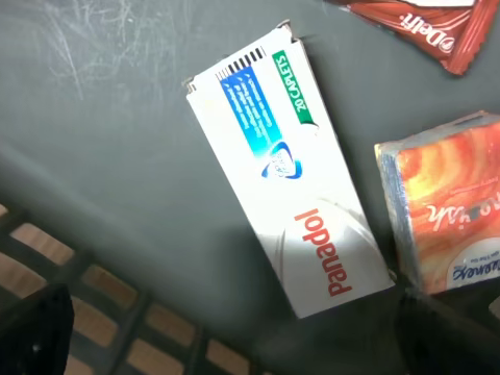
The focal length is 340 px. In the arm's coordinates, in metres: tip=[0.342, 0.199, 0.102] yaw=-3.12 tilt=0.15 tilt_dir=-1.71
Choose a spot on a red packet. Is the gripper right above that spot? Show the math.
Red packet: pixel (448, 29)
Going straight down, the gripper lands at: (235, 205)
Offset right in the image ≈ 0.084 m
Offset up in the image ≈ 0.080 m
Image right, in the arm's axes = (cos(yaw), sin(yaw)) = (cos(-3.12), sin(-3.12)) = (-1.000, -0.022)
Image up, in the arm's axes = (-sin(yaw), cos(yaw)) = (0.022, -1.000)
Move = offset right · image right + offset up · image up = 0.084 · (-1.000, -0.022) + 0.080 · (0.022, -1.000) = (-0.082, -0.082) m
New position = tip + move = (0.342, 0.199) + (-0.082, -0.082) = (0.260, 0.117) m
Length of the move = √((-0.082)² + (-0.082)²) = 0.116 m
Lined up (within 0.02 m)? 0.116 ≥ 0.02, so no
